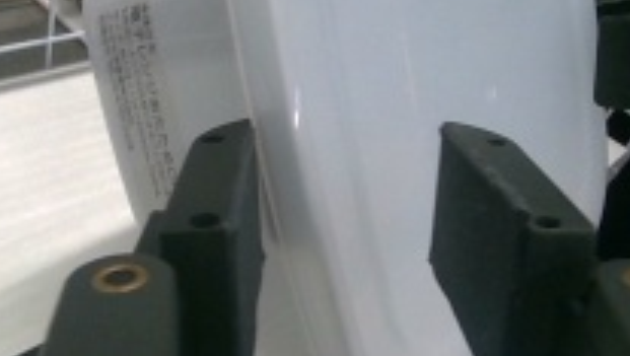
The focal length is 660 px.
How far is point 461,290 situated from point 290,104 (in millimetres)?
54

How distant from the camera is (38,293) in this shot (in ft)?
1.284

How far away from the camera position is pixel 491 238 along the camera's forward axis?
94mm

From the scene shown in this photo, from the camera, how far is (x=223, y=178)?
99 mm

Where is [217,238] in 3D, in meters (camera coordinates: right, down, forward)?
(-0.012, 0.008, 0.084)

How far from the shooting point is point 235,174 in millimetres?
100

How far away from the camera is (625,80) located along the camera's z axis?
0.588 feet

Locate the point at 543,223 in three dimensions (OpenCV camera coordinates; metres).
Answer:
(0.029, 0.006, 0.085)

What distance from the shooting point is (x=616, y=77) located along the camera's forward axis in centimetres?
18.2

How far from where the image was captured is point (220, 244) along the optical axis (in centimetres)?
8.4

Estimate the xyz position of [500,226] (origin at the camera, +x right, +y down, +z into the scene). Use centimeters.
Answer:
(2.5, 0.7, 9.1)

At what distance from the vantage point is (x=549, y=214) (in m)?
0.085

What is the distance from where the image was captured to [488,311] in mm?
94
